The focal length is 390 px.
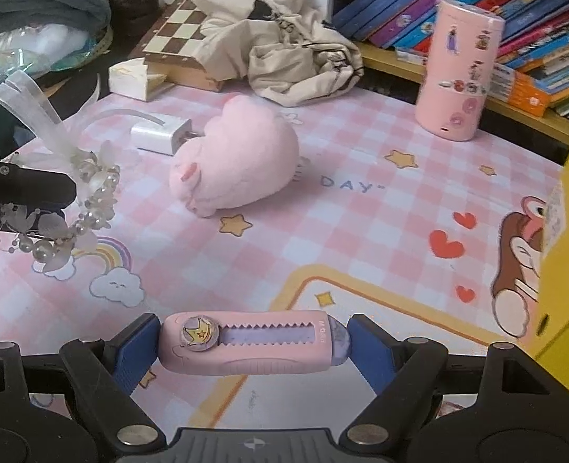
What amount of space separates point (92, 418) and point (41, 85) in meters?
0.587

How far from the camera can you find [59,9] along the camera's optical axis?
420 mm

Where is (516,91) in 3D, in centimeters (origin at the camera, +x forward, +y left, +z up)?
(45.5, -32.9, 19.2)

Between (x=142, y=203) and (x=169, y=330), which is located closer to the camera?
(x=169, y=330)

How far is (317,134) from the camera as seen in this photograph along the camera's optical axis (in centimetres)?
42.8

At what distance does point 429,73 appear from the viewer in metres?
0.426

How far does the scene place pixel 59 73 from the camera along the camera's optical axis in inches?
18.99

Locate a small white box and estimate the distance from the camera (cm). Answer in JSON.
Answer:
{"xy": [134, 80], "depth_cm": 46.0}

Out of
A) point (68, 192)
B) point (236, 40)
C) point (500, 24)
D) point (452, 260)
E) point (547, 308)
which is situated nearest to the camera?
point (68, 192)

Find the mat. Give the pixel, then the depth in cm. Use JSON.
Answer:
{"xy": [344, 213], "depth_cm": 33.6}

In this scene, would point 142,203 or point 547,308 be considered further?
point 142,203

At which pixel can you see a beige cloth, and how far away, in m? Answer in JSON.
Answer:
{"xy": [276, 35], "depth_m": 0.464}

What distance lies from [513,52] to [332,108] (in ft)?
0.990

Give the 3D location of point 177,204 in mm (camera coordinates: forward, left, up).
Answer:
(329, 92, 23)

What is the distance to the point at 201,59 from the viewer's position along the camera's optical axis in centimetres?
42.4

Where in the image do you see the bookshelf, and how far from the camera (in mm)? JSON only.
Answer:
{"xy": [527, 35], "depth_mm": 440}

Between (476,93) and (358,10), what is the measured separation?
10.17 inches

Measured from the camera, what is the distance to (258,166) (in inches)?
11.60

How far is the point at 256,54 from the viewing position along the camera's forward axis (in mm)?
466

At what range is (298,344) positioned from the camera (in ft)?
0.421

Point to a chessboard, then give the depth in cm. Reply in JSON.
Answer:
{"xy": [176, 35], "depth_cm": 49.0}

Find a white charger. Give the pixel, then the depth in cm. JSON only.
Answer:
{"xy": [160, 135], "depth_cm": 36.8}

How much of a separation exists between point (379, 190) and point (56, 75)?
1.581ft
